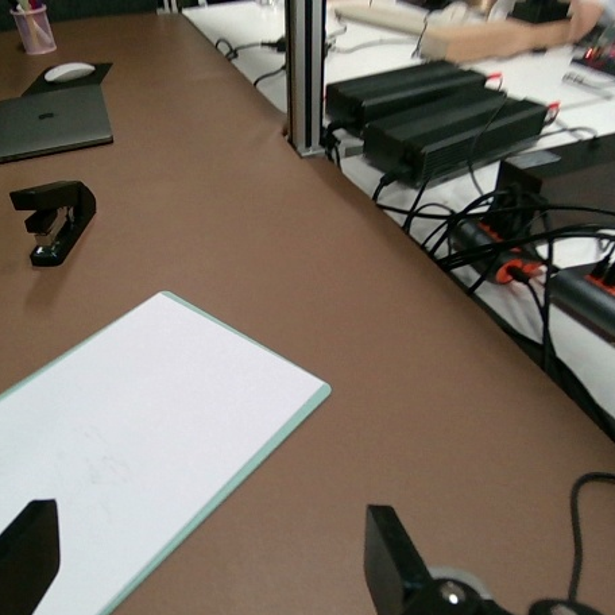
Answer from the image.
**Left or right of the gripper: the clipboard @ (142,425)?**
Left.

**How far in the gripper's pointing direction does the clipboard @ (142,425) lie beyond the fingertips?**
Close to 25.6 centimetres.

